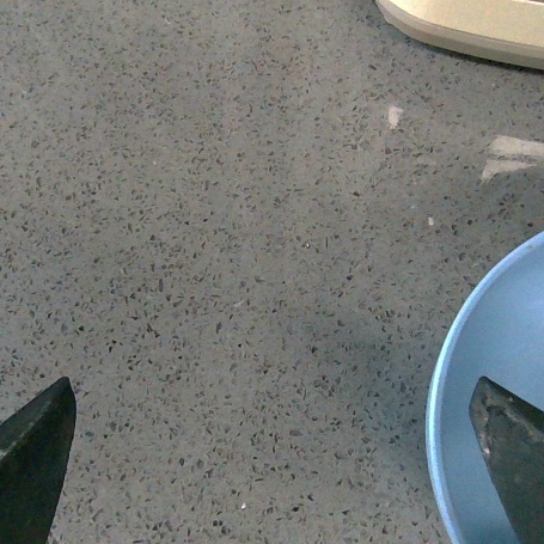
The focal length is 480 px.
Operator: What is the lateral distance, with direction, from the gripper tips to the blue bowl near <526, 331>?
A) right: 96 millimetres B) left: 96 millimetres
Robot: A
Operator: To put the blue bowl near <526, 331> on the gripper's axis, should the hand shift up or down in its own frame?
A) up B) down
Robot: B
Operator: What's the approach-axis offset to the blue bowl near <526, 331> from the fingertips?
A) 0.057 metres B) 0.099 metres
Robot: A
